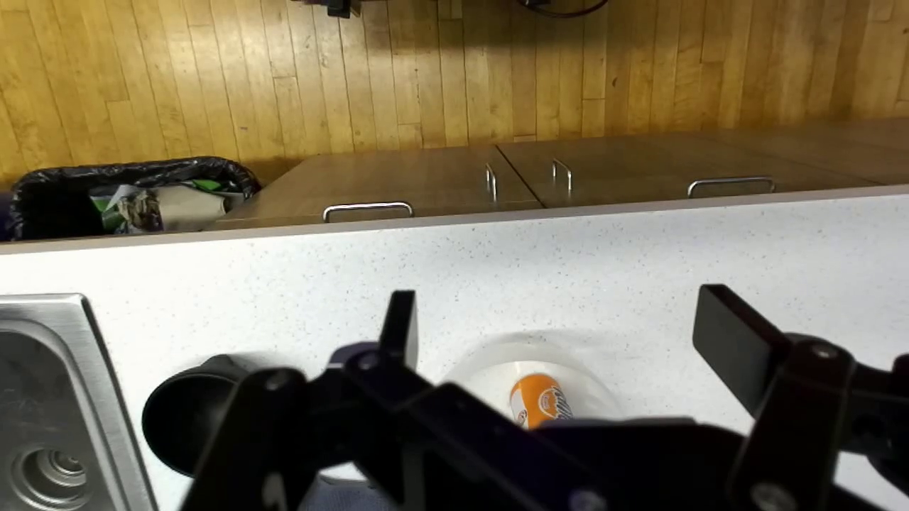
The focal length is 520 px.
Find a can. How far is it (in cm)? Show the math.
Pixel: (537, 396)
Edges: (510, 407), (563, 392)
Apparent size = √((563 − 510)² + (407 − 392)²) = 55 px
True size ≈ 5.6 cm
Distance from the camera = focal length × true size ÷ apparent size = 520 × 5.6 ÷ 55 = 52.9 cm
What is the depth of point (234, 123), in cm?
127.9
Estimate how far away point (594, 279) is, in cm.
52.0
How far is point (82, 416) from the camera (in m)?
0.531
